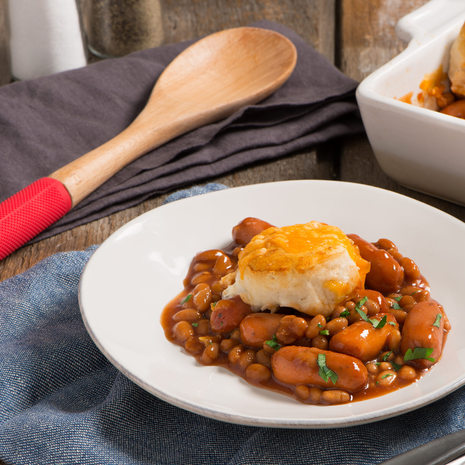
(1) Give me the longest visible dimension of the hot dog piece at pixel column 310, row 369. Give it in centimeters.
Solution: Around 4.4 cm.
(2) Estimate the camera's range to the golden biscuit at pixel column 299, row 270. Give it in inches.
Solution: Around 19.4 in.
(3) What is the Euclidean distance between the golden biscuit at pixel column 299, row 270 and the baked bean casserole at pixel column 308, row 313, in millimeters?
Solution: Around 24 mm.
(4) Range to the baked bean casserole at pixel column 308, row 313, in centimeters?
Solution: Around 50.4 cm.
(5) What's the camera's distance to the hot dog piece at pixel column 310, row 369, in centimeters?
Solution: Around 46.6 cm.
